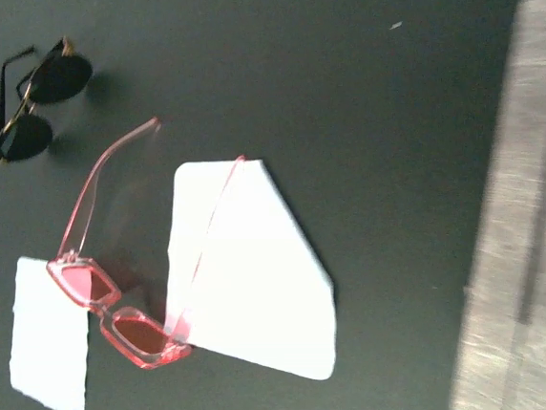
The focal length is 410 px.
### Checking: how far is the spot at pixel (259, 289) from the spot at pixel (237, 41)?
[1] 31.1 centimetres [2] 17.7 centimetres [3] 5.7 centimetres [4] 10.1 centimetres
2

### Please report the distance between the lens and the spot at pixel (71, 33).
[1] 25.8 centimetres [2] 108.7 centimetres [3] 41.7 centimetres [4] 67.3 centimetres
3

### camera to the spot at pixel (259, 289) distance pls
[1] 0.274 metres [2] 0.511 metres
1

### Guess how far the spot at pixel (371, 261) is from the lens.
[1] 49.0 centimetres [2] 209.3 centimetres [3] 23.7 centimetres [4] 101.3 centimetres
3

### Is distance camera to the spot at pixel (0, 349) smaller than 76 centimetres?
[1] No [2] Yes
2

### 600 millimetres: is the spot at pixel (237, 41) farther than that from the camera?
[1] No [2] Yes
1

